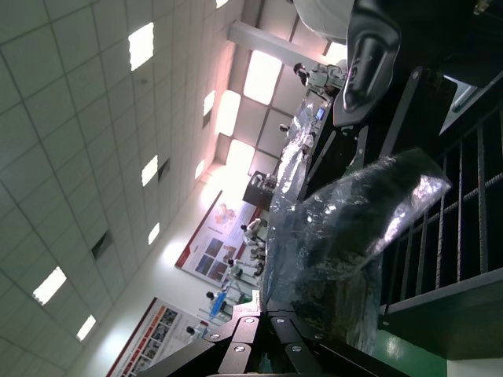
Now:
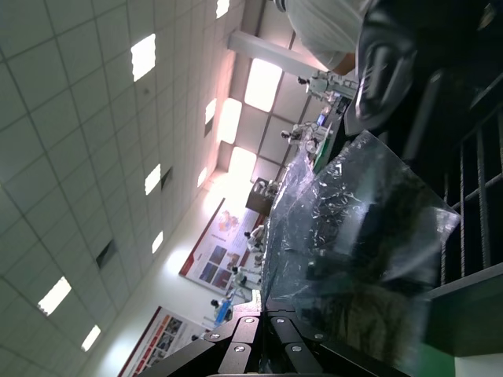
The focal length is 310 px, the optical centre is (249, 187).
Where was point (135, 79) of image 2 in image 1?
[133, 69]
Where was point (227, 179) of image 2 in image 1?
[225, 172]
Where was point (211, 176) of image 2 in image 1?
[208, 168]
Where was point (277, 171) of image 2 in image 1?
[274, 165]
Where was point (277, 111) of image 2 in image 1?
[276, 104]
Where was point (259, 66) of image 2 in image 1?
[259, 58]
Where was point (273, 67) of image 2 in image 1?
[272, 60]
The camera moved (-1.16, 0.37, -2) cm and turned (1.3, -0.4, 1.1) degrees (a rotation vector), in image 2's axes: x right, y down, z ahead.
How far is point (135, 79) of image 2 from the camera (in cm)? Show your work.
Same point in image 1: (133, 69)
Lens distortion: small
Corrected for the turn = (133, 69) rotated by (-1.3, 0.4, -1.1) degrees = (134, 79)
Shift in x = 134 - 135 = -1 px, too small to triangulate
Depth by eye: about 364.7 cm
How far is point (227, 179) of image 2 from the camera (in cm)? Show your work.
Same point in image 1: (225, 172)
Lens distortion: small
Corrected for the turn = (225, 172) rotated by (-1.3, 0.4, -1.1) degrees = (227, 179)
Shift in x = 227 - 227 = 0 px, too small to triangulate
Depth by eye: about 863.1 cm
